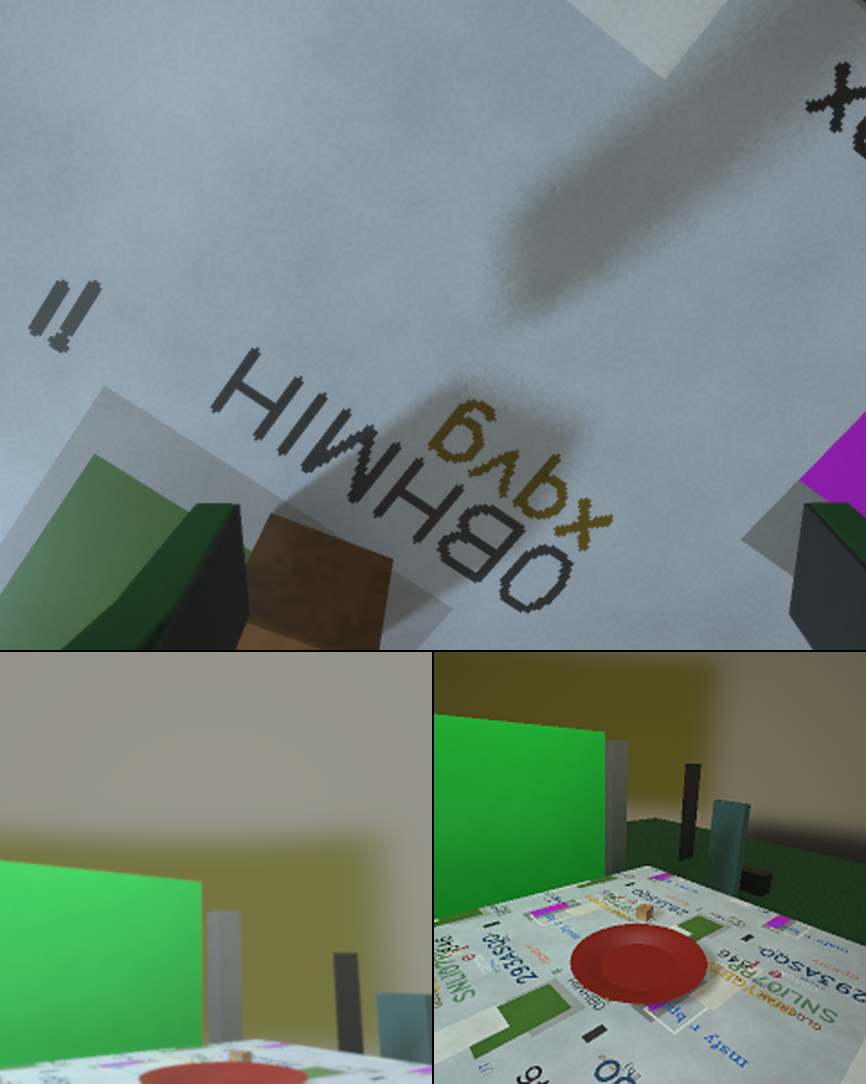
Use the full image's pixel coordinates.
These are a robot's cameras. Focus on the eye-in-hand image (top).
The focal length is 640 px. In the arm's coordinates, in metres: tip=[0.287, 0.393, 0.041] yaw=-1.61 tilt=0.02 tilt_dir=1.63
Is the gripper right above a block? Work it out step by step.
Block: pixel (311, 602)
Spot straight below the gripper: (505, 451)
Gap right in the picture ≈ -0.035 m
Gap up in the picture ≈ -0.019 m
Picture right, in the arm's axes = (cos(yaw), sin(yaw)) = (cos(-1.61), sin(-1.61)) = (-0.039, -0.999)
Picture up, in the arm's axes = (-sin(yaw), cos(yaw)) = (0.999, -0.039)
Move = gap right · picture right + gap up · picture up = -0.035 · (-0.039, -0.999) + (-0.019) · (0.999, -0.039) = (-0.018, 0.036) m
Target = tip + move = (0.287, 0.393) + (-0.018, 0.036) = (0.269, 0.429) m
Distance to move = √((-0.018)² + 0.036²) = 0.040 m
Lined up (within 0.02 m)? 0.040 ≥ 0.02, so no
